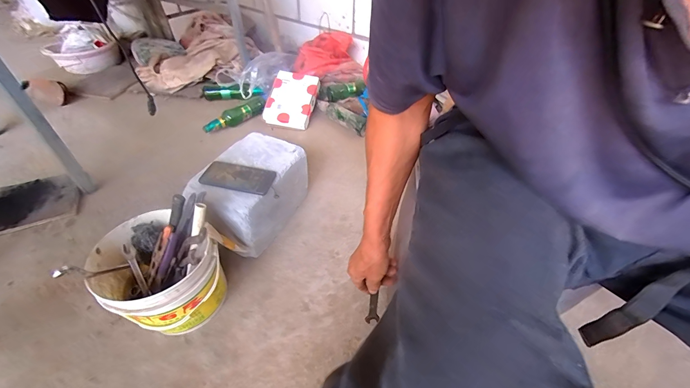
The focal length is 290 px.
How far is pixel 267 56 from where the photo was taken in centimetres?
122.6

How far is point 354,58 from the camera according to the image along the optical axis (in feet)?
4.186

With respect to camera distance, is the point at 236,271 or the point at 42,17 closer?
the point at 236,271

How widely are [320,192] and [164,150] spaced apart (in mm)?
634

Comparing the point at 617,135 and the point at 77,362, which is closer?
the point at 617,135

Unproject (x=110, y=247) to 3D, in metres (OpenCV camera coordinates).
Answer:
(-0.445, 0.101, 0.551)

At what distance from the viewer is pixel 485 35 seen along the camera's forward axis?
199 mm

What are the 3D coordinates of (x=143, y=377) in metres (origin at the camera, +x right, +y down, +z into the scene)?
(-0.381, 0.347, 0.551)

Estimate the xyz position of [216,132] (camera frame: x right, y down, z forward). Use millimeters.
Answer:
(-492, -233, 1108)

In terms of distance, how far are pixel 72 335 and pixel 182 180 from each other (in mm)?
476

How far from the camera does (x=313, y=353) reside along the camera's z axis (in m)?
0.596

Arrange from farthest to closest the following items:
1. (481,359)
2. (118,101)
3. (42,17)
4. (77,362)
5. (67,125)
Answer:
1. (42,17)
2. (118,101)
3. (67,125)
4. (77,362)
5. (481,359)

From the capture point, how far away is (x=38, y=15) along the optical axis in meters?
1.538

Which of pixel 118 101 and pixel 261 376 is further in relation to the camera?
pixel 118 101

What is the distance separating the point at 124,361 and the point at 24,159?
850 millimetres

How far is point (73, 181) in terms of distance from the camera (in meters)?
0.858

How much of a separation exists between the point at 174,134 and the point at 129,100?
366mm

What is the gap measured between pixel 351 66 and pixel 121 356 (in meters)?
1.221

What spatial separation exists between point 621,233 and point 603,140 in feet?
0.340

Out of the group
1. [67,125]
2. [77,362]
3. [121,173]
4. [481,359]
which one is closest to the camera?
[481,359]

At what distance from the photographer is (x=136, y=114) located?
50.18 inches

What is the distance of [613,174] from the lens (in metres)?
0.219

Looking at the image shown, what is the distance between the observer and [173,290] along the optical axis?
1.601 ft
